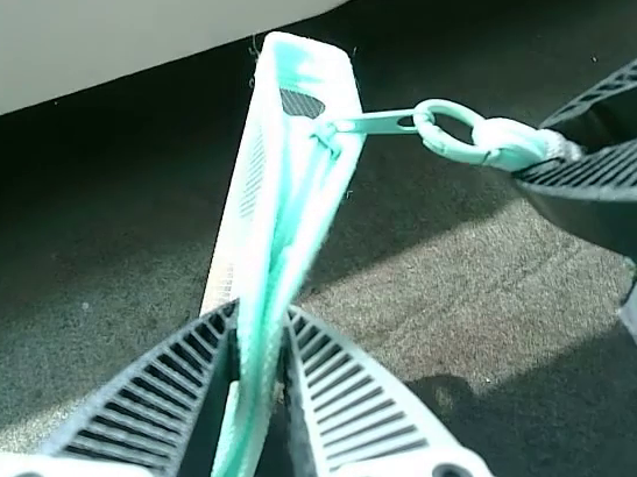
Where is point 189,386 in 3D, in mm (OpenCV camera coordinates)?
(-25, 29, 101)

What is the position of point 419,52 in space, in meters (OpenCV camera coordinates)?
(0.083, -0.153, 0.438)

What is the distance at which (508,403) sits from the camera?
30.2cm

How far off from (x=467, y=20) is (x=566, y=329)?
0.280 meters

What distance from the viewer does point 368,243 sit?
35.1 cm

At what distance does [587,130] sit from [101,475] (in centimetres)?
15.3

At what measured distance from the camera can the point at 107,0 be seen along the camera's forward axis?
387 millimetres

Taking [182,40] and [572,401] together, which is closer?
[572,401]

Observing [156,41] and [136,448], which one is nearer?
[136,448]

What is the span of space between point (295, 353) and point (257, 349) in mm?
14

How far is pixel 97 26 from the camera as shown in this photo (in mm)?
400

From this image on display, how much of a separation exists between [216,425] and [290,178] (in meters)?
0.068

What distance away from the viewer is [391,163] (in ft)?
1.260

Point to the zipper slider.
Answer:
(330, 126)

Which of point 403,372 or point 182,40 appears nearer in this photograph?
point 403,372

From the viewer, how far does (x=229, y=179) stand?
371 millimetres

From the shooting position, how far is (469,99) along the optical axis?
1.351ft

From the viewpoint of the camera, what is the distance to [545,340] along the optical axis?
12.64 inches
